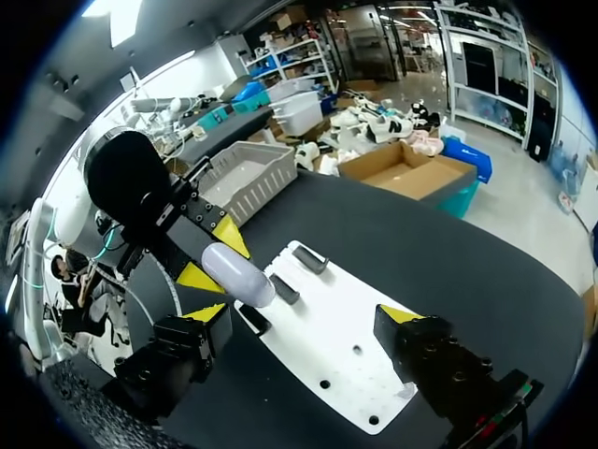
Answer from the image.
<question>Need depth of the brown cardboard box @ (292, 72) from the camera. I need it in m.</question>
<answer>Around 2.779 m.</answer>
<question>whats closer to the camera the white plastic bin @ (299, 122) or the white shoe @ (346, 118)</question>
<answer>The white shoe.</answer>
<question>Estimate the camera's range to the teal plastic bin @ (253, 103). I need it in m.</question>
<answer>Around 1.750 m.</answer>
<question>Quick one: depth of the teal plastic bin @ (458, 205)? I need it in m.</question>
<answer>Around 0.845 m.</answer>
